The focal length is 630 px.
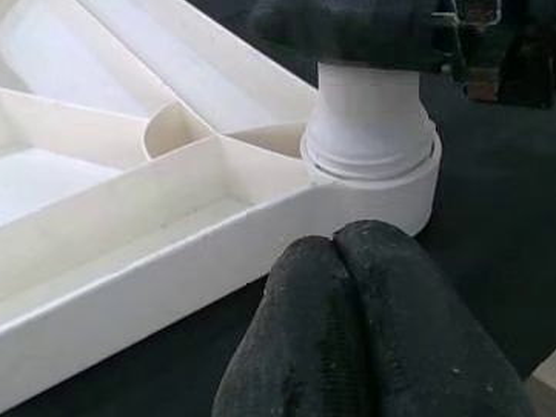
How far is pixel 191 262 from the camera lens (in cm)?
18.4

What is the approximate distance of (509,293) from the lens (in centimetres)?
21.6

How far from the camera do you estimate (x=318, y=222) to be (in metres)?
0.201

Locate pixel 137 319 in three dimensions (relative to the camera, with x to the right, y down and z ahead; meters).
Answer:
(-0.041, 0.033, 0.186)

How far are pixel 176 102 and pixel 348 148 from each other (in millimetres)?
88

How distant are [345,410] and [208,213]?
0.180 meters

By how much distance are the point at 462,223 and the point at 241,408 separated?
0.615ft

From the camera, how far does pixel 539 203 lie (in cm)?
24.3

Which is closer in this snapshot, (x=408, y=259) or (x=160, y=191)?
(x=408, y=259)

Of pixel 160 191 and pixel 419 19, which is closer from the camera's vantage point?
pixel 419 19

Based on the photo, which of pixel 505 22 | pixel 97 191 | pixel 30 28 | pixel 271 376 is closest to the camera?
pixel 271 376

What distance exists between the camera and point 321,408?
0.200 ft

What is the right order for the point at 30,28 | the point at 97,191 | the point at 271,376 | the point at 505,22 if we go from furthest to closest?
the point at 30,28 → the point at 97,191 → the point at 505,22 → the point at 271,376

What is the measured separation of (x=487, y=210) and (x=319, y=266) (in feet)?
0.586

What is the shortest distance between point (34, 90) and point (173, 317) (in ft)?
0.599

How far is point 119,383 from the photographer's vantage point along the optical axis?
190mm

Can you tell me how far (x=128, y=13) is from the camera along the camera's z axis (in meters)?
0.383

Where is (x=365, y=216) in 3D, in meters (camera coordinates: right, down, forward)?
(0.029, 0.003, 0.209)

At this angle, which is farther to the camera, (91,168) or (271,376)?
(91,168)

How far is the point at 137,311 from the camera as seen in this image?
0.605ft

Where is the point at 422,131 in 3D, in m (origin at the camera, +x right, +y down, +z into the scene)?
(0.047, -0.025, 0.202)

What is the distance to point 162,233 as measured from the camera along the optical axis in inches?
9.11

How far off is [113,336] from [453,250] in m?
0.122
